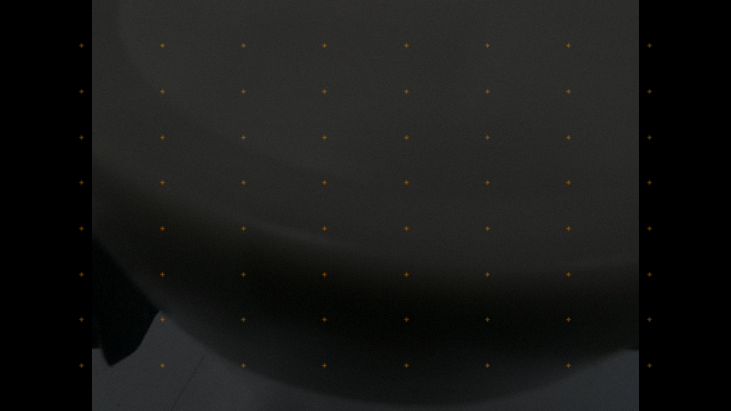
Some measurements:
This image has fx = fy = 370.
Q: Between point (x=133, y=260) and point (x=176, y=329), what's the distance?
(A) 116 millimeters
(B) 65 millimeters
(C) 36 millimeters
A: A
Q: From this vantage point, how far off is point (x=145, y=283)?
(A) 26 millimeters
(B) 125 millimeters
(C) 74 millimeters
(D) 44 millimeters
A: C
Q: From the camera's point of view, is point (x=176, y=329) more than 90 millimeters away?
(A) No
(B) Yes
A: B
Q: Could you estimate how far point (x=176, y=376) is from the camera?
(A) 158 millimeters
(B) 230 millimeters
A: A
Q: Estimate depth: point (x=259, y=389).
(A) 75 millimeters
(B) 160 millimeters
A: B
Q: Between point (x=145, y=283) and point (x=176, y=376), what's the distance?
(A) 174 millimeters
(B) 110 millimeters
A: B
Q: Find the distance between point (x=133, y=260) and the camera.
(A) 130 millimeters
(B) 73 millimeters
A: B
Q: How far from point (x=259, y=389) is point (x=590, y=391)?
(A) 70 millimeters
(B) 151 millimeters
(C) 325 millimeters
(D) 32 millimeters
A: B
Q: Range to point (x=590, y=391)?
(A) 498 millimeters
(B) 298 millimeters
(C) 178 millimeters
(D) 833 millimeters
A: C
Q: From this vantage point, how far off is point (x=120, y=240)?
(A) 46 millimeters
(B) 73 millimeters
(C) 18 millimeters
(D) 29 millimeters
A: B
